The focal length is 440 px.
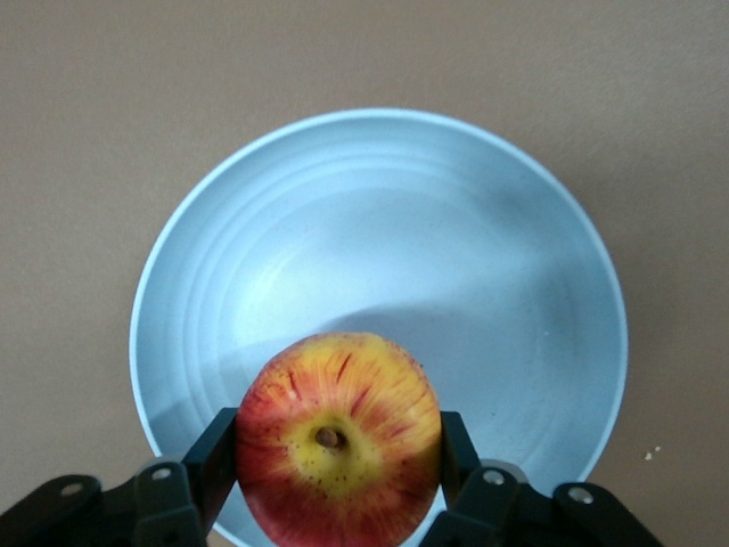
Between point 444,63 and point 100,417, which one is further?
point 100,417

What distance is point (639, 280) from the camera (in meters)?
0.20

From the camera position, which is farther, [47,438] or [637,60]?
[47,438]

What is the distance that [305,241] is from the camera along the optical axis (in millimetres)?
191

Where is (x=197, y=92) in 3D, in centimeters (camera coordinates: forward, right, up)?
(18.6, -7.2, 7.9)

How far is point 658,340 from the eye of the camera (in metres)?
0.20

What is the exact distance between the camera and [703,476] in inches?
8.41

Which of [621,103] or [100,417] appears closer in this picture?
[621,103]

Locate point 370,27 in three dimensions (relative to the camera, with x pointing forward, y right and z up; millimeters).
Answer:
(182, 1, 104)

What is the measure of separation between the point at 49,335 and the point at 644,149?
279 millimetres

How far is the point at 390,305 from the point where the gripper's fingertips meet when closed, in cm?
6.3

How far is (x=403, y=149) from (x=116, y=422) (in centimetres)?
18.2

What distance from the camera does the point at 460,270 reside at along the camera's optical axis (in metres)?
0.19

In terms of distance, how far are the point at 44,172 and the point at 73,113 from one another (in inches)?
1.14

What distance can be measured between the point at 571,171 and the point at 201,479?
183 mm

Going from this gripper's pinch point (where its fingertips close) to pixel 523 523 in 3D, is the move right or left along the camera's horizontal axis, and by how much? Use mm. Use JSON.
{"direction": "right", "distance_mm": 47}

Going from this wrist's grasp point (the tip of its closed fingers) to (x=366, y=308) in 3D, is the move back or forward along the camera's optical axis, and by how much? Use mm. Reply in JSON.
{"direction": "forward", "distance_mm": 32}

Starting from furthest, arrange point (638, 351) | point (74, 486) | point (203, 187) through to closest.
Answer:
point (638, 351) → point (203, 187) → point (74, 486)

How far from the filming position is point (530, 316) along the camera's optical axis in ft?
0.64

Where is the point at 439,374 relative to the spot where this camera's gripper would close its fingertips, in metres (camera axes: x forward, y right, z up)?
(0.036, 0.043, 0.019)

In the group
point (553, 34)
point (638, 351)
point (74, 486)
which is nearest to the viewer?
point (74, 486)

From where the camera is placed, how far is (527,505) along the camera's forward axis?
0.11 meters

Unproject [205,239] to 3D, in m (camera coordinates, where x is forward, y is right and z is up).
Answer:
(0.180, -0.066, 0.016)

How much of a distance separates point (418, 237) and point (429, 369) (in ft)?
0.20

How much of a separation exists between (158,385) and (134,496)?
8.7cm

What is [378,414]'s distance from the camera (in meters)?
0.13

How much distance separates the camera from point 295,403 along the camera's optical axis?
0.13 meters
